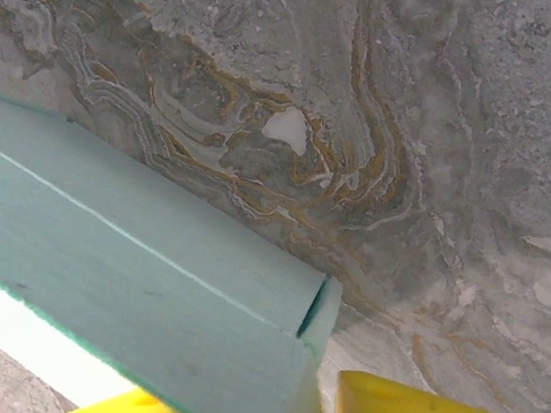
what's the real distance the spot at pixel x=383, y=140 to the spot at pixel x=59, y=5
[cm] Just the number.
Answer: 17
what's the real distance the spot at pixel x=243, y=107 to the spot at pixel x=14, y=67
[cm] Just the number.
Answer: 12
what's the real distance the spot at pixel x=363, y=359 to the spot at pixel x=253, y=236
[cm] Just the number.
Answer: 7
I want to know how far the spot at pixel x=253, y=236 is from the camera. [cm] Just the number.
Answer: 19
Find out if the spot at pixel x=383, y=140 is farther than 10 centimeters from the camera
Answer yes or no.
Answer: yes
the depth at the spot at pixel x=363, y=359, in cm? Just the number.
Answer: 19
